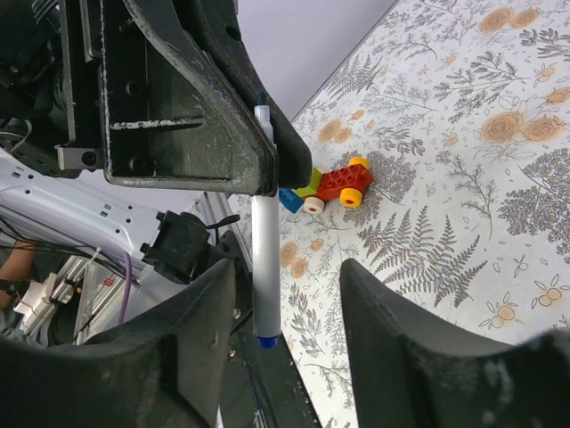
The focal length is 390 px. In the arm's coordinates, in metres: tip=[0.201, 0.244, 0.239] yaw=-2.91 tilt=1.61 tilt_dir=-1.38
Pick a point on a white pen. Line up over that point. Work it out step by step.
White pen: at (264, 205)
Going straight down, the gripper lands at: (509, 405)
Gap right in the picture ≈ 0.017 m, after correcting for the viewing angle (in raw pixels, the point is left of the landing spot)
Gap up in the picture ≈ 0.001 m
Picture right, in the arm's axes = (cos(yaw), sin(yaw)) = (cos(-2.91), sin(-2.91)) = (-0.973, -0.230)
Picture up, in the arm's axes = (-sin(yaw), cos(yaw)) = (0.230, -0.973)
Move = gap right × picture right + gap up × picture up = 0.017 × (-0.973, -0.230) + 0.001 × (0.230, -0.973) = (-0.016, -0.005) m
Goal = tip + move = (0.201, 0.244) + (-0.016, -0.005) = (0.185, 0.239) m
Distance to move = √((-0.016)² + (-0.005)²) = 0.017 m
Lined up already (within 0.02 m)? 0.017 < 0.02, so yes
